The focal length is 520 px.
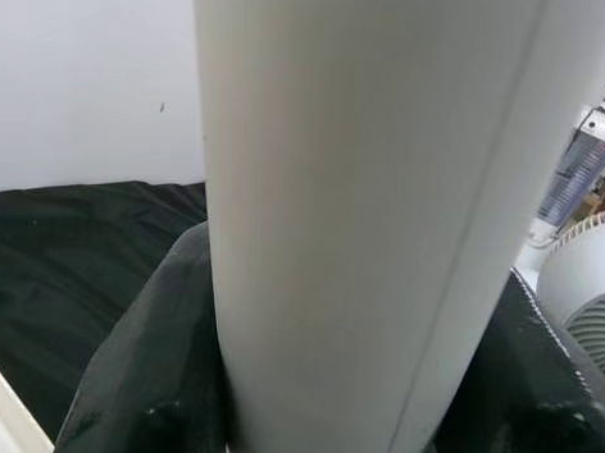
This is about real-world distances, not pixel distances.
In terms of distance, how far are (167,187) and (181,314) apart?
2.224 feet

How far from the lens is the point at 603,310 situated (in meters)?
0.626

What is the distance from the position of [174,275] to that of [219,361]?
0.013 meters

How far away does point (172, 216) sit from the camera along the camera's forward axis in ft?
2.213

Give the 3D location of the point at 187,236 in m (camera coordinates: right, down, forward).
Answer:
(-0.018, 0.001, 0.079)

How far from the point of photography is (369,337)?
2.17 inches

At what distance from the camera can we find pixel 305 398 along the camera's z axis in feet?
0.195

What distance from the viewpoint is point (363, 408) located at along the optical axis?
5.9 cm

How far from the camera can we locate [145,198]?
2.214 ft

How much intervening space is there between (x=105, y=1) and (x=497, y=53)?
23.11 inches

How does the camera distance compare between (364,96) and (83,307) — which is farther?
(83,307)

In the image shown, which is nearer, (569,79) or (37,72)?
(569,79)

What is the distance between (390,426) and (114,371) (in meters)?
0.032

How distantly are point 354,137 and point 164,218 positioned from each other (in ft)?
2.104

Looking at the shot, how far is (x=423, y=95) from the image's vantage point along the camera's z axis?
1.86 inches

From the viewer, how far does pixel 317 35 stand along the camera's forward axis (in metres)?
0.046

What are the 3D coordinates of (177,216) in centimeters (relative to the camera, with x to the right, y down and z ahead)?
(-16.4, -1.3, 67.8)

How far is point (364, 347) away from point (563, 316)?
0.669 metres

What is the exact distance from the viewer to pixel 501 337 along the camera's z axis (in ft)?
0.207

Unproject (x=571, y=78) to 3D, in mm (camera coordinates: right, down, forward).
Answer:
(25, -14, 49)
